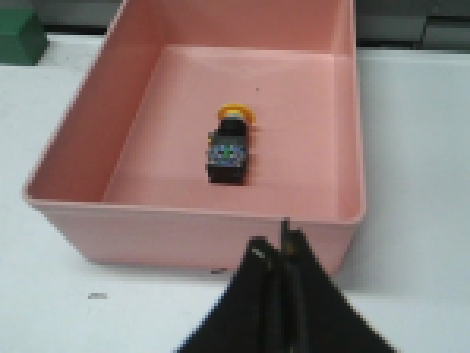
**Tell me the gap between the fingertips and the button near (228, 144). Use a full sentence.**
The button near (228, 144) sits 331 millimetres from the gripper's fingertips.

